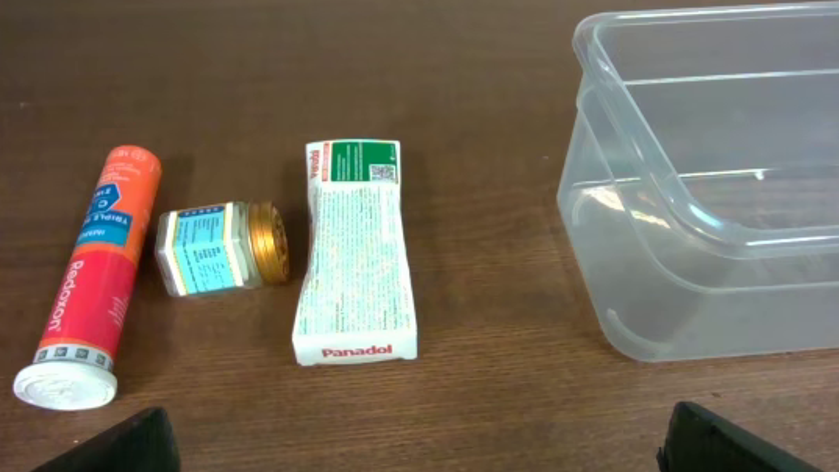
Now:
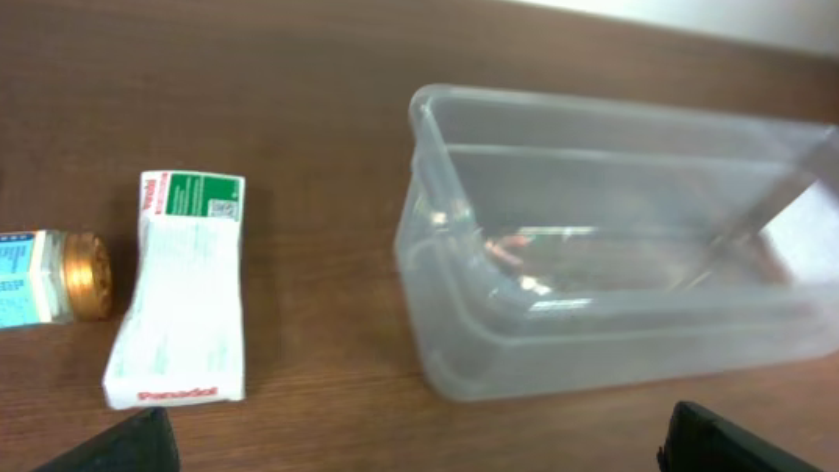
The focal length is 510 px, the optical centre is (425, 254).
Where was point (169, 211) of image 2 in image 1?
[334, 178]
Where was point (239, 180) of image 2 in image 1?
[395, 144]
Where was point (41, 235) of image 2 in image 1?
[229, 206]
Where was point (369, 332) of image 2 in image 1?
[536, 290]
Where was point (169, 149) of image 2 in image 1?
[327, 124]
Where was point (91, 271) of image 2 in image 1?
[272, 237]
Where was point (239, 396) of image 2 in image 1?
[413, 354]
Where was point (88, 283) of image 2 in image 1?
[270, 249]
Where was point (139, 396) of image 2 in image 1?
[323, 353]
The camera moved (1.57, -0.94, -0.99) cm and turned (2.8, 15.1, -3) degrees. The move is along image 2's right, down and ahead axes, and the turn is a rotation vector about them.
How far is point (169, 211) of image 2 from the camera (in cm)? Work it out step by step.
In image 1: (334, 178)
Lens distortion: small
Corrected for the turn = (334, 178) rotated by (-2.8, -15.1, 3) degrees = (190, 189)
Parallax in y = 189 - 211 = -22 px
Pixels from centre = 189 - 254 = -65 px
Depth = (focal length * move down - pixels from centre * move ahead) / parallax = (510 * (-0.94) - (-65) * (-0.99)) / (-22) = (-479.4 - 64.35) / (-22) = -543.75 / (-22) = 24.7 cm
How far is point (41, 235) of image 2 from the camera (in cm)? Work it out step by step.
In image 1: (229, 206)
Lens distortion: small
Corrected for the turn = (229, 206) rotated by (-2.8, -15.1, 3) degrees = (57, 210)
Parallax in y = 210 - 235 = -25 px
Pixels from centre = 210 - 254 = -44 px
Depth = (focal length * move down - pixels from centre * move ahead) / parallax = (510 * (-0.94) - (-44) * (-0.99)) / (-25) = (-479.4 - 43.56) / (-25) = -522.96 / (-25) = 20.9 cm
